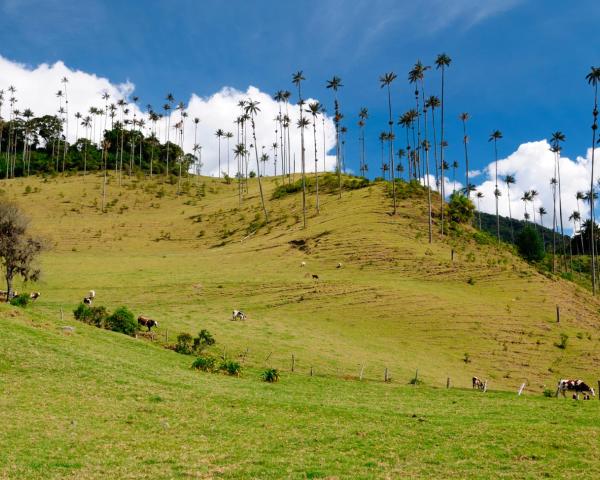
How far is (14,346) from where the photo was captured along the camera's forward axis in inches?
1139

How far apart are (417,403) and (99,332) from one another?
85.3 ft

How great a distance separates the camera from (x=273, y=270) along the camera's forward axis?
70938mm

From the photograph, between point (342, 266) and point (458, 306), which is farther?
point (342, 266)

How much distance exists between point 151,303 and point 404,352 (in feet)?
98.9

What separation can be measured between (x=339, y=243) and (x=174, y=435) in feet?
198

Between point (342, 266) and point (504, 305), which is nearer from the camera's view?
point (504, 305)

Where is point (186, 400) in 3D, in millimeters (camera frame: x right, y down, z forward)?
(-5771, 8161, 24969)

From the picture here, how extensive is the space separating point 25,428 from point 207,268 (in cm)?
5542

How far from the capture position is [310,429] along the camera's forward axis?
21.0 metres

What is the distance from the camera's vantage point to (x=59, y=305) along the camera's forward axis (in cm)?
5275

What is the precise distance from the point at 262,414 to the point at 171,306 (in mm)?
36807

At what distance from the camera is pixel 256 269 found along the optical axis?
71562 millimetres

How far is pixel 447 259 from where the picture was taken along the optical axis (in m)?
71.2

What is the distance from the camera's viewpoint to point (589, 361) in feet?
160

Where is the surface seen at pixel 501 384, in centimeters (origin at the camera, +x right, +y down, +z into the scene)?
(1749, 1254, 4262)

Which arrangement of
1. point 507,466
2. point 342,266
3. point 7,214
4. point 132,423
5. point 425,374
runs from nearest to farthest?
point 507,466
point 132,423
point 425,374
point 7,214
point 342,266

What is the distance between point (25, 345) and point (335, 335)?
2924 centimetres

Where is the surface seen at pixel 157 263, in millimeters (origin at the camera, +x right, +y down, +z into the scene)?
(-22816, 3763, 78625)

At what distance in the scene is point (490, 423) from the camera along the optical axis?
74.0 ft

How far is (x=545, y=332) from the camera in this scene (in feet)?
178

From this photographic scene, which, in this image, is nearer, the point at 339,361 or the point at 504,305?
the point at 339,361

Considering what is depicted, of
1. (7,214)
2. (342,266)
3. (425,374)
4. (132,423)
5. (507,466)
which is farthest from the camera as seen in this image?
(342,266)
